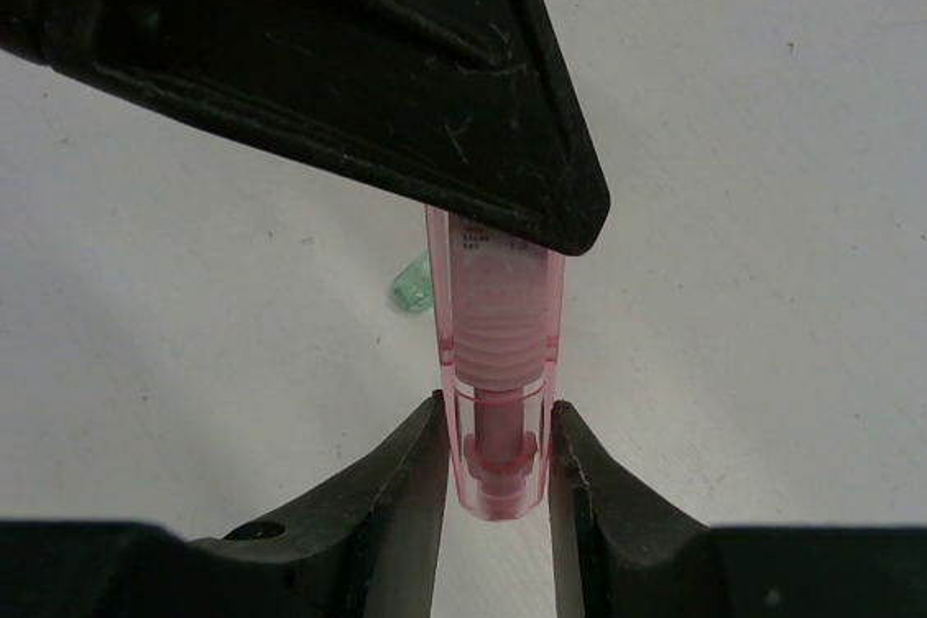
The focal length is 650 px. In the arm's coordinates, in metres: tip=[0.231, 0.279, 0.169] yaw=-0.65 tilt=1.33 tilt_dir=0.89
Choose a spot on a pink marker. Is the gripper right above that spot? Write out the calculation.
Pink marker: at (493, 352)
Where the gripper would land: (499, 416)
Error right in the image ≈ -0.003 m
Error up in the image ≈ 0.005 m
Image right, in the arm's axes = (cos(yaw), sin(yaw)) = (cos(-0.65), sin(-0.65)) = (0.796, -0.605)
Image up, in the arm's axes = (-sin(yaw), cos(yaw)) = (0.605, 0.796)
Move = error right × image right + error up × image up = -0.003 × (0.796, -0.605) + 0.005 × (0.605, 0.796) = (0.001, 0.006) m
Goal = tip + move = (0.231, 0.279) + (0.001, 0.006) = (0.232, 0.285) m
Length of the move = √(0.001² + 0.006²) = 0.006 m
Lined up (within 0.02 m)? 0.006 < 0.02, so yes
